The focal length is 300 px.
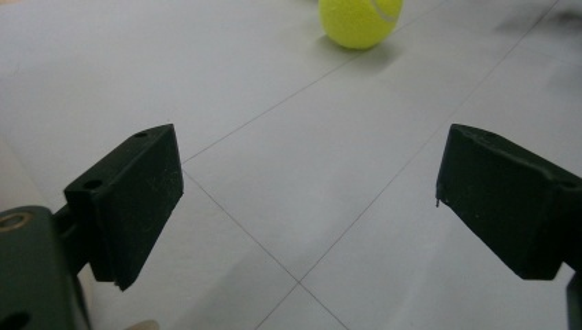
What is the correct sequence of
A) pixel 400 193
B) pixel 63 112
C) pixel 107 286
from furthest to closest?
pixel 63 112 > pixel 400 193 > pixel 107 286

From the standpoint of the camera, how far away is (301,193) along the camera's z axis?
0.16 meters

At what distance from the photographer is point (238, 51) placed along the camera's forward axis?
24.9 cm

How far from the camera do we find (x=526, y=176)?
62 millimetres

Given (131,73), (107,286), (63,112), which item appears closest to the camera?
(107,286)

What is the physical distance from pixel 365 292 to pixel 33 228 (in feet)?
0.37

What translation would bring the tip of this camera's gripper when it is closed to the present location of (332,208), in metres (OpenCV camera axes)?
(0.017, 0.026, 0.043)

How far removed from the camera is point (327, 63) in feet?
0.80

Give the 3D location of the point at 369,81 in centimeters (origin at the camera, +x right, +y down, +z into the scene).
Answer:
(6.1, -6.4, 22.9)

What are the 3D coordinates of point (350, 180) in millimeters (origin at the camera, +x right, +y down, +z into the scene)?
(33, 9, 164)

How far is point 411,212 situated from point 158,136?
12.3cm

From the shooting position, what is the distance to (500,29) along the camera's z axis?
0.994 feet

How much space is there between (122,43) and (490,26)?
14.05 inches

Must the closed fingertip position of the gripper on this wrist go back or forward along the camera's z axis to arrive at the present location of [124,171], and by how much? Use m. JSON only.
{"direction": "back", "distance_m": 0.038}

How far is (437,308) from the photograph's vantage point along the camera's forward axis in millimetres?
121

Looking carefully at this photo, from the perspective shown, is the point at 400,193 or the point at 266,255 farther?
the point at 400,193

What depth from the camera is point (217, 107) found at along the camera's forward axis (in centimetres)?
19.9

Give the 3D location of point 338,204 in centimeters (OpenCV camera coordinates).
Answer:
(2.4, 2.0, 15.3)

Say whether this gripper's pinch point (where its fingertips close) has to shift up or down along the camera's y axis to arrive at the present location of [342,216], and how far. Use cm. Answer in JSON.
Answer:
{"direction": "down", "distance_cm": 3.0}

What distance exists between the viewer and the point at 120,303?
116 mm

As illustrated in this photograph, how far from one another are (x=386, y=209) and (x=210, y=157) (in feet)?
0.33

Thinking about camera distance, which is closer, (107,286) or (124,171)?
(124,171)

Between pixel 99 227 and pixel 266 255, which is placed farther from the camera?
pixel 266 255

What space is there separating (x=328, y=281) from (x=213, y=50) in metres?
0.21

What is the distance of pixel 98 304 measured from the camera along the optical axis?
0.377 feet

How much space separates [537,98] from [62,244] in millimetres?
295

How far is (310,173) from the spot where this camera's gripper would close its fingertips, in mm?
59
